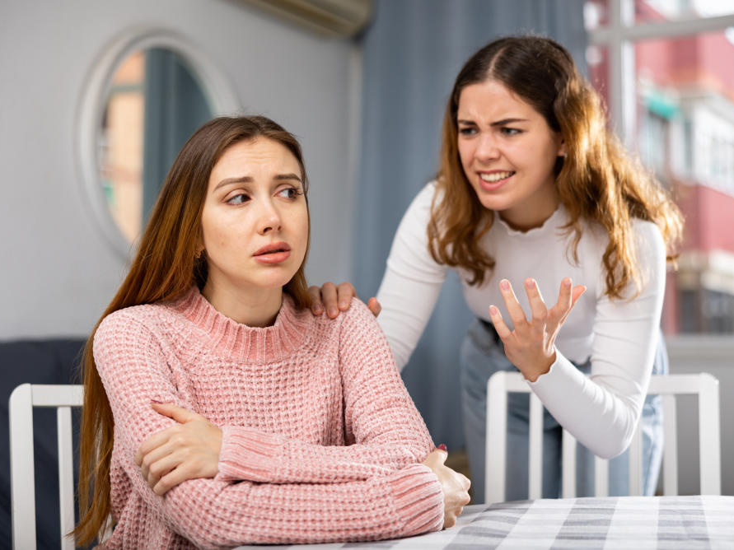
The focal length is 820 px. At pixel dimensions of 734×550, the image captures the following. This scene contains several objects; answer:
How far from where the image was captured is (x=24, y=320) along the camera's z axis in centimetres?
248

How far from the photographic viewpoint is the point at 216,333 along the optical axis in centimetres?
123

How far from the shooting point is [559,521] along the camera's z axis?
1.03 meters

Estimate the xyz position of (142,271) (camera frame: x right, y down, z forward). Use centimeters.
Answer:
(-34, -1, 125)

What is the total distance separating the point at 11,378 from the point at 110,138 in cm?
110

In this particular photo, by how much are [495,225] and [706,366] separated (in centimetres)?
202

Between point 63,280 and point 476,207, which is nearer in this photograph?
point 476,207

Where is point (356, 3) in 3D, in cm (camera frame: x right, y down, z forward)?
(-5, -124, 376)

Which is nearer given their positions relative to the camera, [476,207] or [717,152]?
[476,207]

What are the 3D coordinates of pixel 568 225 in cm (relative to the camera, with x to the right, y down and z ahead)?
(40, -10, 161)

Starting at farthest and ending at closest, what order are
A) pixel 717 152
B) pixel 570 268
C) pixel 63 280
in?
pixel 717 152 → pixel 63 280 → pixel 570 268

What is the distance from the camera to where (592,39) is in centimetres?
365

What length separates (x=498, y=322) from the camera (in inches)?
48.4

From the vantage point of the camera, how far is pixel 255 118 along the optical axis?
1310 mm

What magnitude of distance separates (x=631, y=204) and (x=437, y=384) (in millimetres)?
2168

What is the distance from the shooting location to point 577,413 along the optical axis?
1357 mm

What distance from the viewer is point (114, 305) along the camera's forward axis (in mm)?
1256

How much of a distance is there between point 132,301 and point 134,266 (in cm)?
6

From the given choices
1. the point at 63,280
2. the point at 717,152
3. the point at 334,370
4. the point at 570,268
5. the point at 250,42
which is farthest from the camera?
the point at 717,152

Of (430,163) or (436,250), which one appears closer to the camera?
(436,250)

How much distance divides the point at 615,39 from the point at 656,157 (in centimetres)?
91

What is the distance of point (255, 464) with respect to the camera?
0.99 metres

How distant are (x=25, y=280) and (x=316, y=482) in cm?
178
